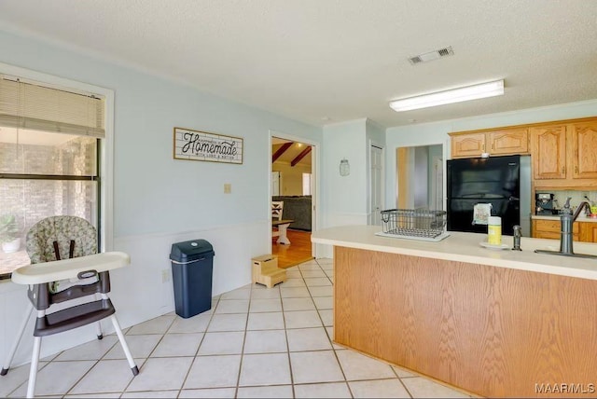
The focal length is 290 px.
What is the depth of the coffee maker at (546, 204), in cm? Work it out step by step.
Opposite edges: (535, 209), (558, 209)
Actual size ≈ 31.4 cm
Size in pixels = 558 − 535 = 23 px
Depth = focal length × actual size / size in pixels = 290 × 31.4 / 23 = 395.9 cm
